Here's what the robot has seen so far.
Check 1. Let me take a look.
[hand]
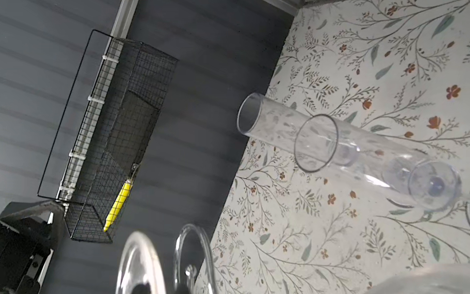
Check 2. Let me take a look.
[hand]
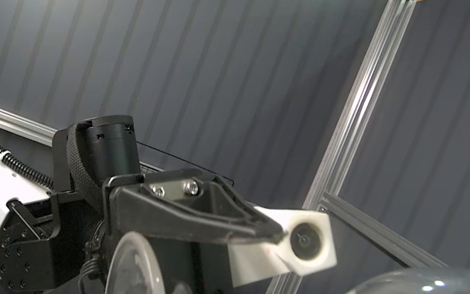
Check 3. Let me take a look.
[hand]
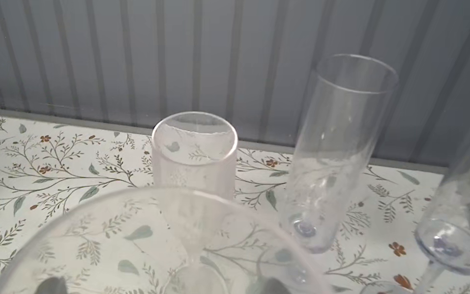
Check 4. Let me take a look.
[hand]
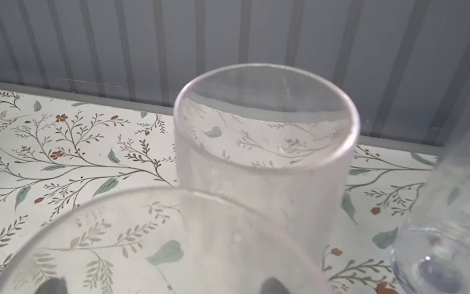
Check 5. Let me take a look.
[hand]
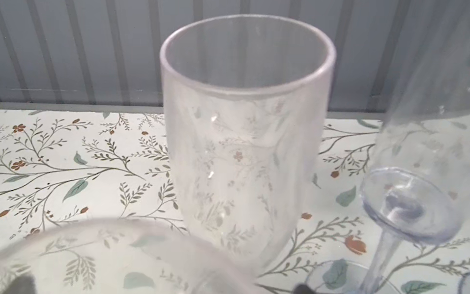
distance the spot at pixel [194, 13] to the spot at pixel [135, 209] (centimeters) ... 23
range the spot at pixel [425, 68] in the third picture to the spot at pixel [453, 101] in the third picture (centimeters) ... 6
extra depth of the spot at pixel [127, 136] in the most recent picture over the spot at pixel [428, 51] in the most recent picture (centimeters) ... 26
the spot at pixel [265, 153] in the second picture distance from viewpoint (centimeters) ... 84
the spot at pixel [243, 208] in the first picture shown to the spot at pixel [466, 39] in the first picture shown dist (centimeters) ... 48
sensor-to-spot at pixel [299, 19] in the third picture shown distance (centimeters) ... 46
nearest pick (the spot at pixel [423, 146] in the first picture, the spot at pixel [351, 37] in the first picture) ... spot at pixel [423, 146] in the first picture
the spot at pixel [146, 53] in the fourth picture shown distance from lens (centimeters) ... 45
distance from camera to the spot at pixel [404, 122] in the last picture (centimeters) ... 16
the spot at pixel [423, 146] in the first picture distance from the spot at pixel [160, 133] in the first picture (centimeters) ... 51
